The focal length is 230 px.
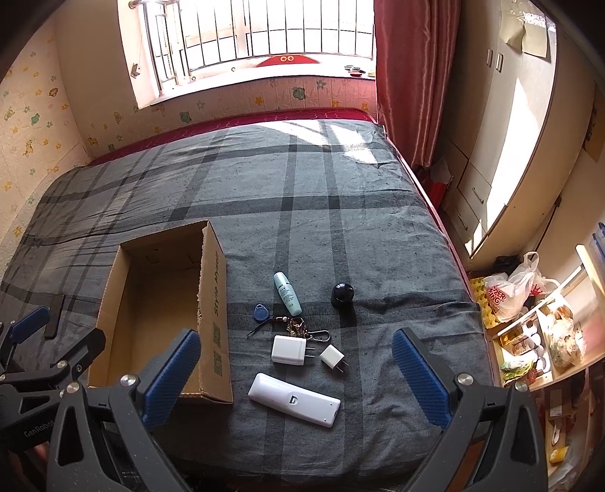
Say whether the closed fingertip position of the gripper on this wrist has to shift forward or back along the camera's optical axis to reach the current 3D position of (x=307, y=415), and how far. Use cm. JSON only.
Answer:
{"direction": "forward", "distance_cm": 15.1}

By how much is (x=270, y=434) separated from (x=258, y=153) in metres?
0.788

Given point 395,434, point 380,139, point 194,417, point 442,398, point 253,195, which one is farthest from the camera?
point 380,139

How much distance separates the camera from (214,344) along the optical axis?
29.4 cm

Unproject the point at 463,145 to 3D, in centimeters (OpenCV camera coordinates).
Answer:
(88.7, -62.9, 89.9)

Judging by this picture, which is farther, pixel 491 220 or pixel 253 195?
pixel 491 220

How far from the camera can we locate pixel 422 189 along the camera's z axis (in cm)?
64.3

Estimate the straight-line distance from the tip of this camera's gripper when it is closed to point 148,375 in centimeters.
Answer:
8.5

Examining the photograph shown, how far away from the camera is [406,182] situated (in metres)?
0.589

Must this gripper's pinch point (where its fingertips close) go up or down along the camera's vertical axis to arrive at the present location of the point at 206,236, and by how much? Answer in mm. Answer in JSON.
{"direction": "up", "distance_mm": 79}

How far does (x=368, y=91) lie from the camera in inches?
39.56

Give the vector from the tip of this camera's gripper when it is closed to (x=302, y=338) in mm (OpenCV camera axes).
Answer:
(6, 87, 240)

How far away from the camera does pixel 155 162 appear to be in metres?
0.782

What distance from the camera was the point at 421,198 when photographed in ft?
1.832

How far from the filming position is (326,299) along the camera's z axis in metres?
0.406

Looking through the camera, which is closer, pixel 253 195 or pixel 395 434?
pixel 395 434

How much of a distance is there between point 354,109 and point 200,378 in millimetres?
1387

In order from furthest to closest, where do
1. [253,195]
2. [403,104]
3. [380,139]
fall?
[403,104]
[380,139]
[253,195]

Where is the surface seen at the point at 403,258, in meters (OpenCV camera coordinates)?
(0.213, -0.009, 0.440)

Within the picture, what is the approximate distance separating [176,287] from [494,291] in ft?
4.262

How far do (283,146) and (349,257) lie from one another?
0.516 meters

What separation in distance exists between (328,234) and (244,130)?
25.91 inches

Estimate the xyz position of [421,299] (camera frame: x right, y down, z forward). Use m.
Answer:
(0.223, 0.066, 0.376)

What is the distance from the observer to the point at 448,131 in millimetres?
993

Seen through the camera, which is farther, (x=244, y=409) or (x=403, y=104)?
(x=403, y=104)

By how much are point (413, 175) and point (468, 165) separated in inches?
22.90

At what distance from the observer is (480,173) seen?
0.818 meters
